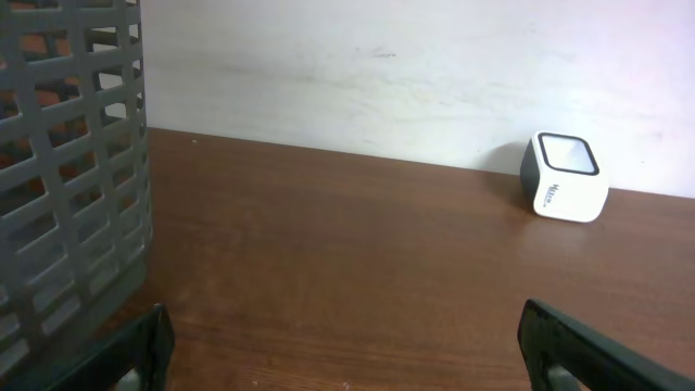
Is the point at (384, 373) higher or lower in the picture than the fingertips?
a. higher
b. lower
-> b. lower
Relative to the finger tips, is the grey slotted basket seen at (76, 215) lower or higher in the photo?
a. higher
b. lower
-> a. higher
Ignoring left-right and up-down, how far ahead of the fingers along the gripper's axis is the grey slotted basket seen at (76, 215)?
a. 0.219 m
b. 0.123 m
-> b. 0.123 m
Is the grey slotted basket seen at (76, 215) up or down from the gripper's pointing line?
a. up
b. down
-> b. down
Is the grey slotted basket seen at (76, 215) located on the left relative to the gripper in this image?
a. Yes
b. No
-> a. Yes
